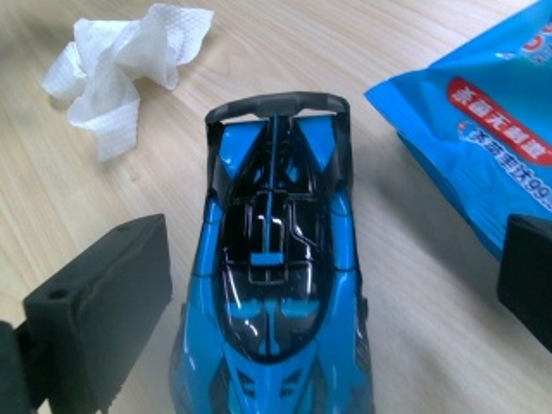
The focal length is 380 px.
extra depth of pixel 173,54 over pixel 537,264 (mm):
176
front-most of pixel 295,119, pixel 49,25:
pixel 295,119
depth reading for pixel 490,173 (mm):
130
